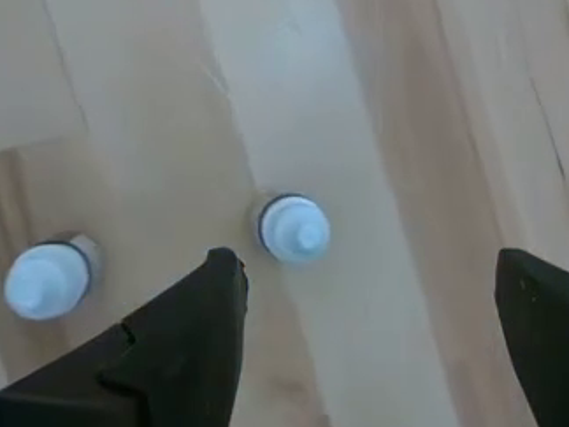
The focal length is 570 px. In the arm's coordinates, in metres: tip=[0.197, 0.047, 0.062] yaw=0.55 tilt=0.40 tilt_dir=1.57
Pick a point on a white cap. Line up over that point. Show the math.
White cap: pixel (294, 229)
Going straight down, the gripper lands at: (321, 238)
Gap right in the picture ≈ -0.007 m
Gap up in the picture ≈ 0.002 m
Picture right, in the arm's axes = (cos(yaw), sin(yaw)) = (cos(0.55), sin(0.55)) = (0.853, 0.523)
Picture up, in the arm's axes = (-sin(yaw), cos(yaw)) = (-0.523, 0.853)
Move = gap right * picture right + gap up * picture up = -0.007 * (0.853, 0.523) + 0.002 * (-0.523, 0.853) = (-0.007, -0.002) m
Target = tip + move = (0.197, 0.047) + (-0.007, -0.002) = (0.190, 0.045) m
Distance to move = sqrt((-0.007)^2 + (-0.002)^2) = 0.007 m
Lined up to begin with (within 0.02 m)? 0.007 < 0.02, so yes
